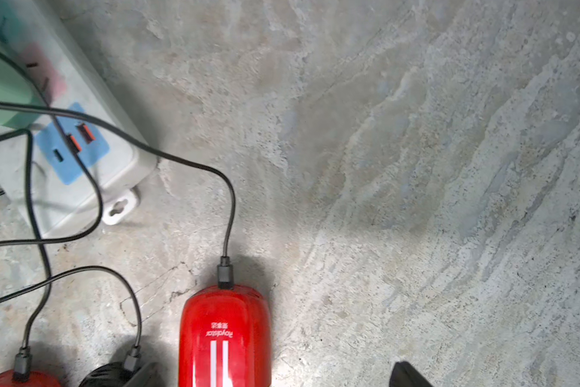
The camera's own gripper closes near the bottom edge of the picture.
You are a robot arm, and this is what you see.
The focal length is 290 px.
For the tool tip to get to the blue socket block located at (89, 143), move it 11.1 centimetres left, 4.6 centimetres up and 10.8 centimetres forward.
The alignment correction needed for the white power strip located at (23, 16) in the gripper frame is 15.1 centimetres left and 11.0 centimetres up.
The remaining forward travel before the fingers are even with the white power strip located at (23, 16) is 14.0 centimetres.
